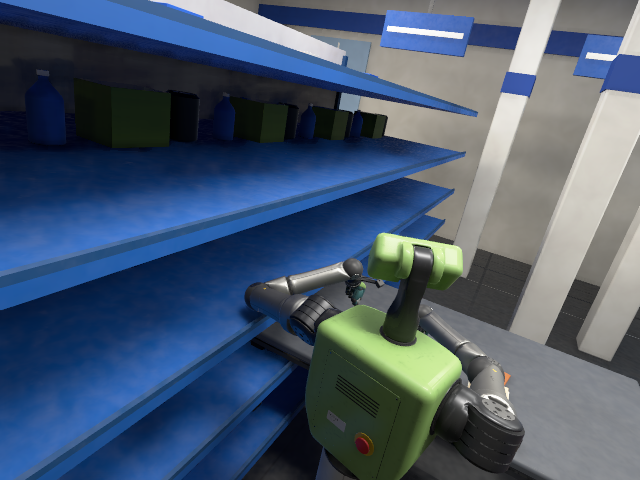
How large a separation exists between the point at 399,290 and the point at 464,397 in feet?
0.769

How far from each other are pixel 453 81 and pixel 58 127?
539.3 centimetres

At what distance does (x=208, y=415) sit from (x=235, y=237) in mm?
850

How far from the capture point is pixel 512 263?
555.9 centimetres

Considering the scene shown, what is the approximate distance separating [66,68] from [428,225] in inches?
127.82

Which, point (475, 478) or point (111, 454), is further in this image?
point (475, 478)

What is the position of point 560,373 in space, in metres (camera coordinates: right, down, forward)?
(1.083, 0.601, 1.759)

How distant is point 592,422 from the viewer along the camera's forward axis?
1.489 metres

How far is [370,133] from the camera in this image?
376.7 cm

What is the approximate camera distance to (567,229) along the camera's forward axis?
269.8 centimetres

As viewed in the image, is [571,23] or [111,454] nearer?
[111,454]

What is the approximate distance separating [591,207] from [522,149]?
308.8cm

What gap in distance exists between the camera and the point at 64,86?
78.73 inches

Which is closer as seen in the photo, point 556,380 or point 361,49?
point 556,380

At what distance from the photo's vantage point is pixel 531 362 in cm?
180.2

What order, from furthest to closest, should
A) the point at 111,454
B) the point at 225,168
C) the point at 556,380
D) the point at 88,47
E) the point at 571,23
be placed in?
the point at 571,23 → the point at 88,47 → the point at 556,380 → the point at 225,168 → the point at 111,454

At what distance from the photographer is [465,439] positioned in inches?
28.24

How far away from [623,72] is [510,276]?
3.148 meters

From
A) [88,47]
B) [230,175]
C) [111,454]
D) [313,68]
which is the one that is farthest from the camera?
[88,47]

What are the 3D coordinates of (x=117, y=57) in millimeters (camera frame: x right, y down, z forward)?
(-1134, -1022, 2190)

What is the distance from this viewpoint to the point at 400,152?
3.071 meters

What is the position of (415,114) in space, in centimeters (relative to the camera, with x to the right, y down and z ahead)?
(144.5, -189.8, 591.2)

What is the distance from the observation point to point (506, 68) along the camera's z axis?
5220mm
